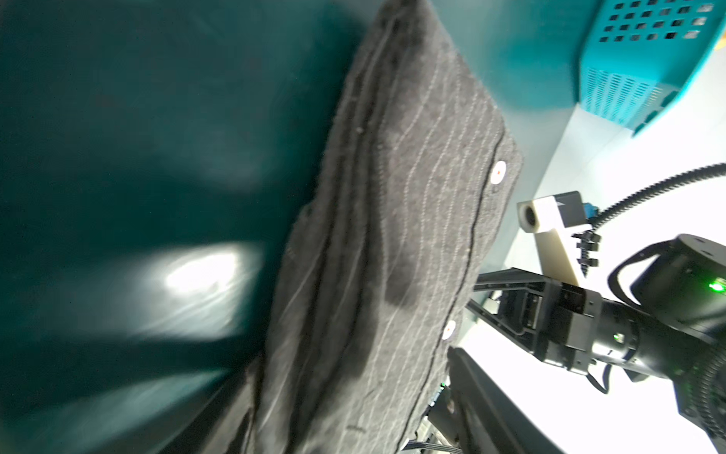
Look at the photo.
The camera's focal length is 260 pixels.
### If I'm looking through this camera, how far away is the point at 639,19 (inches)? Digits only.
10.9

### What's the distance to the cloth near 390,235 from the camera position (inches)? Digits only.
3.0

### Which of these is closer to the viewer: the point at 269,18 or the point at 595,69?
point at 269,18

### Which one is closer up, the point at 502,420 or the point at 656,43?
point at 502,420

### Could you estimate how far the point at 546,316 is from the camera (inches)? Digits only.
9.6

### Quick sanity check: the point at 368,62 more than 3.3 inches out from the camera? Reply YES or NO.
NO

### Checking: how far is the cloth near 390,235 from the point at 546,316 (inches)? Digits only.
9.6

